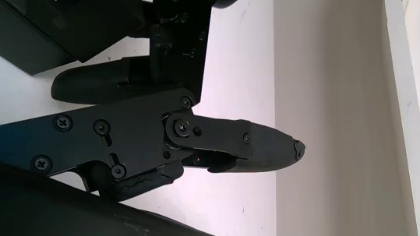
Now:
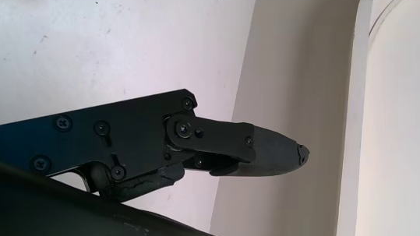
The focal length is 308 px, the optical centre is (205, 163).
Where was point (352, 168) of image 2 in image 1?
[419, 163]
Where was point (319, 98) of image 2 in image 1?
[358, 91]
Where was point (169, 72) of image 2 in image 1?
[213, 110]
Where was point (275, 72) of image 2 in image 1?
[304, 73]
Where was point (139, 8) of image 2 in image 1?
hidden
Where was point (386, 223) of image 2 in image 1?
out of view
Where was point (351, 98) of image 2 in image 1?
[399, 87]
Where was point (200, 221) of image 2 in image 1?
out of view
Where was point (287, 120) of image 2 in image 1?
[327, 121]
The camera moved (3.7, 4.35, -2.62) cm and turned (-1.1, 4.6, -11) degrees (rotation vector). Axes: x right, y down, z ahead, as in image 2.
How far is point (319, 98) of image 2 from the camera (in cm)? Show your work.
In image 1: (358, 91)
Lens distortion: small
With the camera's turn undone = (358, 91) rotated by (1.1, -4.6, 11) degrees = (340, 115)
Shift in x = 340 - 319 = 21 px
Pixels from centre = 340 - 205 = 135 px
Depth = (focal length × move right - pixels from centre × move ahead) / shift = (308 × 3.7 - 135 × (-2.62)) / 21 = (1139.6 - (-353.7)) / 21 = 1493.3 / 21 = 71.1 cm
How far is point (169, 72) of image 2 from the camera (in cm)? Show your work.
In image 1: (213, 110)
Lens distortion: small
With the camera's turn undone = (213, 110) rotated by (1.1, -4.6, 11) degrees = (199, 104)
Shift in y = 104 - 72 = 32 px
Pixels from centre = 104 - 163 = -59 px
Depth = (focal length × move down - pixels from centre × move ahead) / shift = (308 × 4.35 - (-59) × (-2.62)) / 32 = (1339.8 - 154.58) / 32 = 1185.22 / 32 = 37.0 cm
